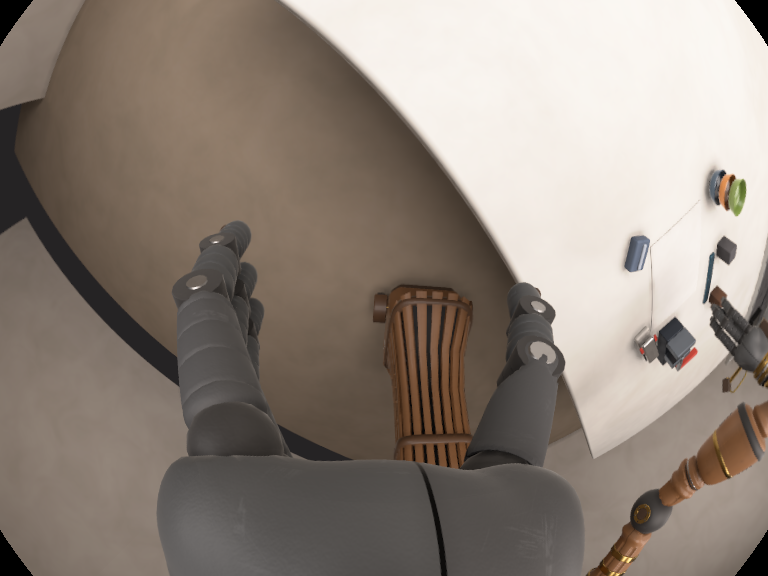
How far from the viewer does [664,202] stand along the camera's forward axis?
313mm

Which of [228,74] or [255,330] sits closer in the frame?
[255,330]

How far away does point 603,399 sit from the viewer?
678mm

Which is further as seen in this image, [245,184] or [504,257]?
[245,184]

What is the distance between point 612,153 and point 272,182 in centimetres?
111.5

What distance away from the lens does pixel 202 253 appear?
8.6 cm

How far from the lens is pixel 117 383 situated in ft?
4.574

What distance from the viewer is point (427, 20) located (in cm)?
21.5

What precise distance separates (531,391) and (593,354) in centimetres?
68.4

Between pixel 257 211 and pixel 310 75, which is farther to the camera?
pixel 257 211

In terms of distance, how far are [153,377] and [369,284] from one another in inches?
86.10

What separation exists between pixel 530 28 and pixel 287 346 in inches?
65.88

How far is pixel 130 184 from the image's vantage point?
0.938m

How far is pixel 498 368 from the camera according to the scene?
163.4 centimetres

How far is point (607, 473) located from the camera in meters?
1.759

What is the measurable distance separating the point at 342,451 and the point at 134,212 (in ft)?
8.652

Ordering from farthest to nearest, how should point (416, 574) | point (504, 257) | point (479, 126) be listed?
point (504, 257) > point (479, 126) > point (416, 574)

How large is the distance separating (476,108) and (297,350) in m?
1.533

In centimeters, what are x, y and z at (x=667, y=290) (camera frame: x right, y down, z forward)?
(71.5, 0.6, 42.3)

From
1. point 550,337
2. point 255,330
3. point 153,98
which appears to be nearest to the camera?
point 550,337

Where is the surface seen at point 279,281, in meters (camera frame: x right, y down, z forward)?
(-0.512, -0.032, 1.276)

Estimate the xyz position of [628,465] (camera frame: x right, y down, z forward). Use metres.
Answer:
(2.620, 1.902, 1.630)

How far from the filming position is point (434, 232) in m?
1.134
